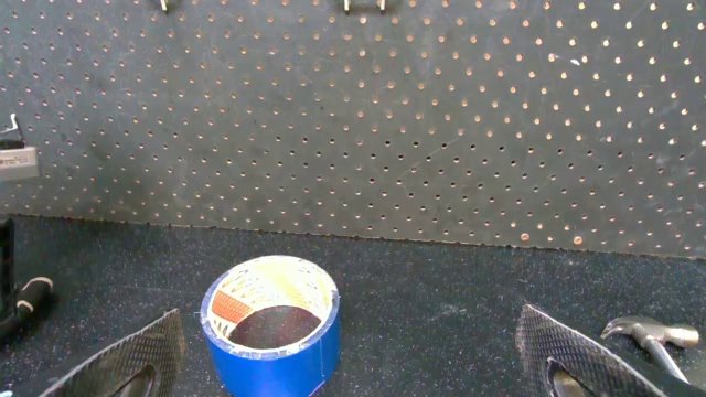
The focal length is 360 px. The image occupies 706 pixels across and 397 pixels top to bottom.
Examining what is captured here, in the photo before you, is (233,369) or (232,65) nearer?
(233,369)

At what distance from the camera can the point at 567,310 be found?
30.2 cm

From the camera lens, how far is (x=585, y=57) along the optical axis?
0.29 m

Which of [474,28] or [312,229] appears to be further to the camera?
[312,229]

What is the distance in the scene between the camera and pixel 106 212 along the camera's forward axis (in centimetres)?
41.2

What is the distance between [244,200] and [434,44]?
0.24 m

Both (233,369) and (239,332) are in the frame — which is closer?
(233,369)

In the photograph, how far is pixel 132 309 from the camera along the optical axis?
0.30 metres

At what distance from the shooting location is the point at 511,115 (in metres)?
0.32

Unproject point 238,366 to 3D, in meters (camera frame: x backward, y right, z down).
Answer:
(-0.216, -0.068, 0.099)

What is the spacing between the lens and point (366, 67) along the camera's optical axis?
0.31 m

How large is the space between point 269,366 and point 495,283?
0.705 feet

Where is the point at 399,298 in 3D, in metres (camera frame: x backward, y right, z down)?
(-0.313, 0.042, 0.083)

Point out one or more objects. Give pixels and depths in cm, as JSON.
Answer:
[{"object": "hammer", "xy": [653, 333], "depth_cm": 26.5}, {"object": "blue tape roll", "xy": [271, 324], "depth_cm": 28.4}]

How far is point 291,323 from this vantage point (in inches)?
11.25

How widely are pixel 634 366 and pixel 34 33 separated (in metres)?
0.47

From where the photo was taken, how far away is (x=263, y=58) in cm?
31.8

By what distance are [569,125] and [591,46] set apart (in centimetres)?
6.4
